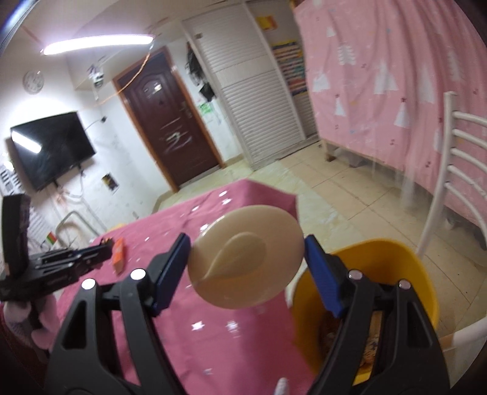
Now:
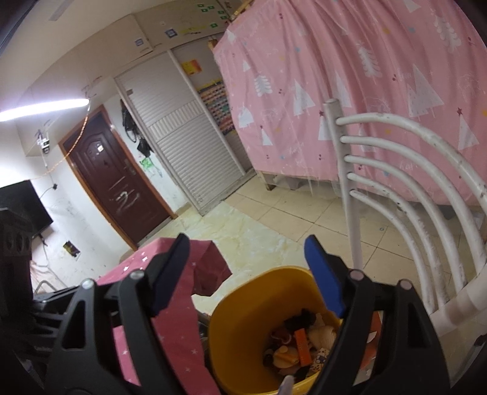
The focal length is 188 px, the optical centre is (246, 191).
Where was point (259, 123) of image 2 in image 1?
[335, 91]
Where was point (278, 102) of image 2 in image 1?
[359, 76]
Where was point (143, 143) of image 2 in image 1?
[207, 87]
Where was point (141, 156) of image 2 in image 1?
[201, 100]
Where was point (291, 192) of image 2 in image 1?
[350, 168]
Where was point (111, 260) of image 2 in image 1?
[149, 198]
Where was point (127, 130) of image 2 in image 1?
[191, 72]
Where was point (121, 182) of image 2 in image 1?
[174, 123]
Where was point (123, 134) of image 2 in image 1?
[184, 76]
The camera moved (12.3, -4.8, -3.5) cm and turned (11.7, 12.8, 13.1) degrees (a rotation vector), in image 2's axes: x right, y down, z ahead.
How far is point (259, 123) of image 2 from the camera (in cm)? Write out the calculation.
Match in image 1: (335, 91)
Lens distortion: too large to triangulate
Depth by eye ≈ 141.4 cm
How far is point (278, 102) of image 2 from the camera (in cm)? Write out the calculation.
Match in image 1: (359, 76)
Lens distortion: too large to triangulate
Depth by eye ≈ 118.1 cm
